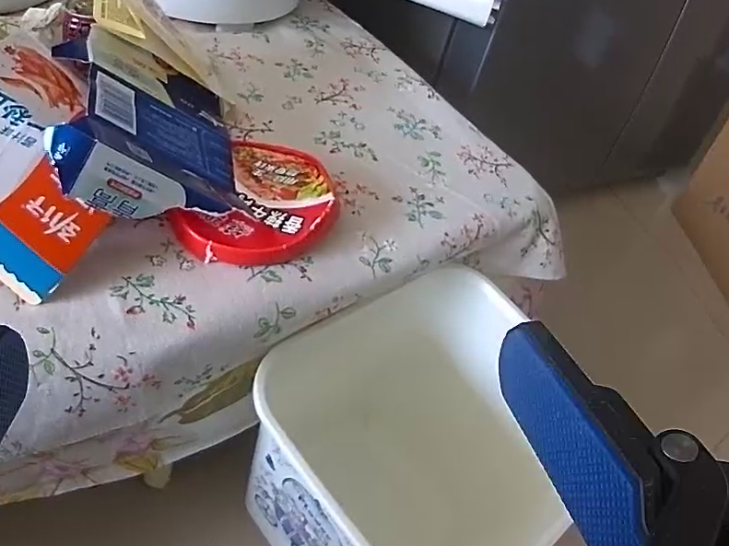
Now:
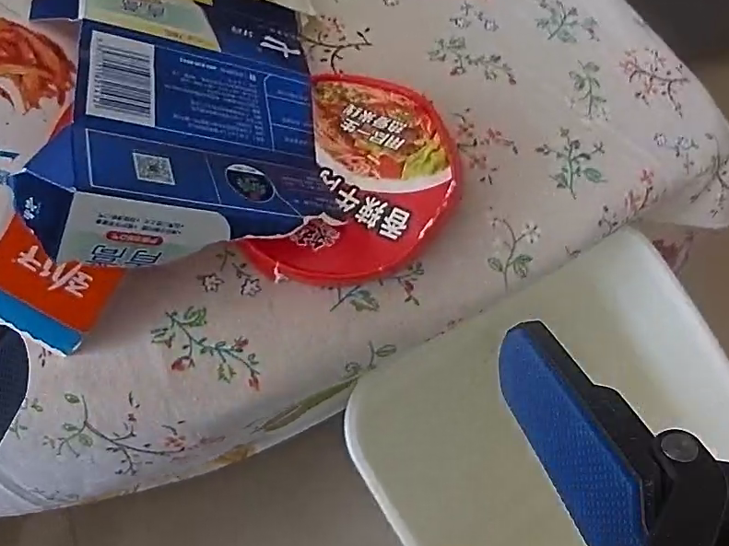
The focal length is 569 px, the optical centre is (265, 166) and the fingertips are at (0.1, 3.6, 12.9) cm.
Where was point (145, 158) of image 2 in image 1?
[133, 146]
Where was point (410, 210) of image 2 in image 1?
[303, 216]
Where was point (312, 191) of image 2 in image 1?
[234, 201]
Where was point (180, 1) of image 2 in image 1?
[148, 74]
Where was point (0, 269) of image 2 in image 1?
[11, 212]
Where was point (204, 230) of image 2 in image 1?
[169, 194]
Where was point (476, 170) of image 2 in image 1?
[348, 207]
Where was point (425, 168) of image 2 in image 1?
[313, 194]
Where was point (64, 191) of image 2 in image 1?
[90, 140]
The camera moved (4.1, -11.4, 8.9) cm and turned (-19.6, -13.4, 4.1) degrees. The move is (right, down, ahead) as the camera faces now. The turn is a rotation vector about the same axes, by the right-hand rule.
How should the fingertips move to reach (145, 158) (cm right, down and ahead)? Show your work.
Same point in image 1: (133, 146)
Lens distortion: small
With the camera's turn undone = (133, 146) rotated by (19.6, 13.4, -4.1) degrees = (257, -51)
Disparity in y = -51 - 158 = -209 px
Pixels from centre = -51 - 166 = -217 px
Depth = (focal length * move down - pixels from centre * move ahead) / disparity = (569 * (-11.4) - (-217) * 8.9) / (-209) = (-6486.6 - (-1931.3)) / (-209) = -4555.3 / (-209) = 21.8 cm
Right of the camera = (x - centre x) * depth / focal length = (145 - 265) * 21.8 / 569 = -4.6 cm
Down from the camera = (y - centre y) * depth / focal length = (158 - 166) * 21.8 / 569 = -0.3 cm
From the fingertips = (right, down, depth) - fingertips = (-4.6, -0.3, 21.8) - (0.1, 3.6, 12.9) = (-4.7, -3.9, 8.9) cm
Between the fingers? no
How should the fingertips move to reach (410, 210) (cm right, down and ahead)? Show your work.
Same point in image 1: (303, 216)
Lens distortion: small
With the camera's turn undone = (303, 216) rotated by (19.6, 13.4, -4.1) degrees = (442, 7)
Disparity in y = 7 - 210 = -203 px
Pixels from centre = 7 - 166 = -159 px
Depth = (focal length * move down - pixels from centre * move ahead) / disparity = (569 * (-11.4) - (-159) * 8.9) / (-203) = (-6486.6 - (-1415.1)) / (-203) = -5071.5 / (-203) = 25.0 cm
Right of the camera = (x - centre x) * depth / focal length = (410 - 265) * 25.0 / 569 = 6.4 cm
Down from the camera = (y - centre y) * depth / focal length = (210 - 166) * 25.0 / 569 = 1.9 cm
From the fingertips = (right, down, depth) - fingertips = (6.4, 1.9, 25.0) - (0.1, 3.6, 12.9) = (6.3, -1.7, 12.1) cm
Between the fingers? no
